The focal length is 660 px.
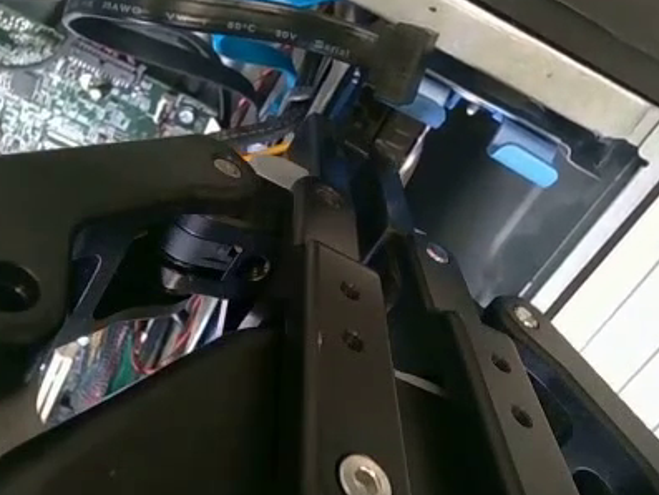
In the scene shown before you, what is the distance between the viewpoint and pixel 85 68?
0.285 m

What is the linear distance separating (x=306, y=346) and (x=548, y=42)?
0.086 m

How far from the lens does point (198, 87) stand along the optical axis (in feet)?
0.950

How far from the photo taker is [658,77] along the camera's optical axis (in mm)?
131

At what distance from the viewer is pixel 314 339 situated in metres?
0.081

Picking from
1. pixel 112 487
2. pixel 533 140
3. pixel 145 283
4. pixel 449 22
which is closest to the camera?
pixel 112 487

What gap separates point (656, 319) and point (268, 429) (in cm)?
36.6

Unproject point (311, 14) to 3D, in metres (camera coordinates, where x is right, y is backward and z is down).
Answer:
(-0.003, -0.117, -0.043)

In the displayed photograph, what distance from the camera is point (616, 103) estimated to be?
13.5 centimetres

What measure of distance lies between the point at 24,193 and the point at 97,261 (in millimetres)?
14

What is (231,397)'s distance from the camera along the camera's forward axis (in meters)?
0.077

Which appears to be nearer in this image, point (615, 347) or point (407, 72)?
point (407, 72)

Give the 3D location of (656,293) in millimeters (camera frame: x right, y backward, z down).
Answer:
(184, -374, 25)

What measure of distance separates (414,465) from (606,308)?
1.101ft

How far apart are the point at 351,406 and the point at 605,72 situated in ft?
0.311

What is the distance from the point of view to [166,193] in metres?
0.095

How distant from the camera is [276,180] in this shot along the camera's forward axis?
0.395ft

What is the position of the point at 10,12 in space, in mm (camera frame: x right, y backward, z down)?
(-139, -274, -102)

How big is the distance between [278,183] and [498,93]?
0.059 metres

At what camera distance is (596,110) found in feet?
0.446

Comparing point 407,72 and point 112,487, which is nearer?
point 112,487

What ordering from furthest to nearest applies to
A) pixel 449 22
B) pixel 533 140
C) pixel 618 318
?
1. pixel 618 318
2. pixel 533 140
3. pixel 449 22

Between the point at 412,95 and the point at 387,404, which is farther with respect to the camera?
the point at 412,95
